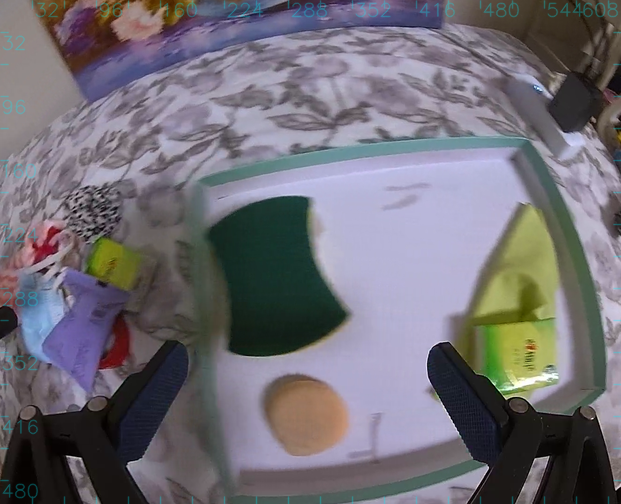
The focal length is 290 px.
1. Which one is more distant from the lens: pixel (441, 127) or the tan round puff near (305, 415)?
Between pixel (441, 127) and the tan round puff near (305, 415), the object deeper in the scene is pixel (441, 127).
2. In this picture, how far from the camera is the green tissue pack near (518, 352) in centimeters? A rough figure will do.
The green tissue pack near (518, 352) has a depth from the camera of 14 cm.
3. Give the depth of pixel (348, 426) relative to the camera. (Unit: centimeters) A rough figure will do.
The camera depth at pixel (348, 426) is 16 cm.
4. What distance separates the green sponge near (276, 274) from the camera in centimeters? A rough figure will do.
The camera depth at the green sponge near (276, 274) is 17 cm.
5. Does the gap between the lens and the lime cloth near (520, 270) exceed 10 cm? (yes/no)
yes
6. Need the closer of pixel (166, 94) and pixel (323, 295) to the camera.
Of pixel (166, 94) and pixel (323, 295), the camera is closer to pixel (323, 295).
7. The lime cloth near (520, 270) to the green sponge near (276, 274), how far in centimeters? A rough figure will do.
Measured point to point, the lime cloth near (520, 270) and the green sponge near (276, 274) are 17 cm apart.
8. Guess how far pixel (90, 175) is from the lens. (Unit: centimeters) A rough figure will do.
The distance from the camera to pixel (90, 175) comes out to 26 cm.
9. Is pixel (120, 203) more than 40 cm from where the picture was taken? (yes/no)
no
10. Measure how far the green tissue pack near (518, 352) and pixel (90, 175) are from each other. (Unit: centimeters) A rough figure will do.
Measured in 3D, the distance from the green tissue pack near (518, 352) to pixel (90, 175) is 44 cm.
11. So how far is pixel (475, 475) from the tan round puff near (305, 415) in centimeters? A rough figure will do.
Pixel (475, 475) and the tan round puff near (305, 415) sit about 14 cm from each other.
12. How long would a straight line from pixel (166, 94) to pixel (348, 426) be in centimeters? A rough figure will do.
The segment joining pixel (166, 94) and pixel (348, 426) has a length of 40 cm.
